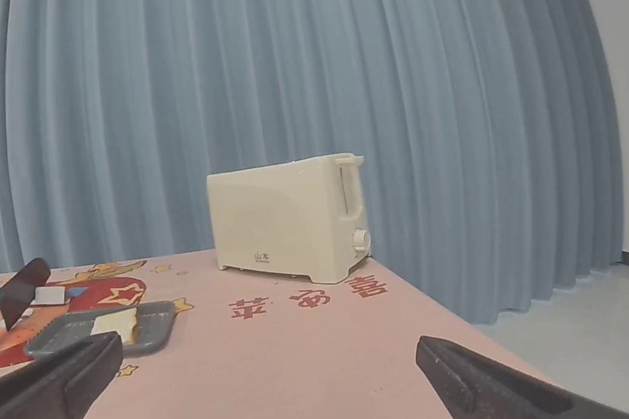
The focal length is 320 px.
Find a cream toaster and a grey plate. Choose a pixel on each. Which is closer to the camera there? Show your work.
Cream toaster: pixel (290, 219), depth ≈ 41.0 cm
Grey plate: pixel (63, 331), depth ≈ 31.4 cm
Compare the depths: 31.4 < 41.0
Answer: grey plate
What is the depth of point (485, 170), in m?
1.24
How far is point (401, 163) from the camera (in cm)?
122.7
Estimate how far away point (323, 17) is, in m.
1.18
